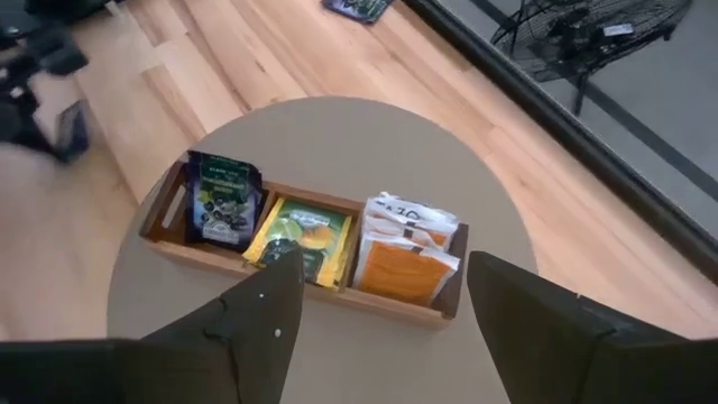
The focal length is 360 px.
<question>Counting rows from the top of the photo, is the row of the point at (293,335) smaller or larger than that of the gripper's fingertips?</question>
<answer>larger</answer>
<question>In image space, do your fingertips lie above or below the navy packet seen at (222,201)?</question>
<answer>below</answer>
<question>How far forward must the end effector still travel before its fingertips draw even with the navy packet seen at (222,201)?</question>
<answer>18.9 cm</answer>
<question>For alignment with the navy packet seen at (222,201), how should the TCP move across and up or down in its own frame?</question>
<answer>left 12.2 cm, then down 4.9 cm</answer>
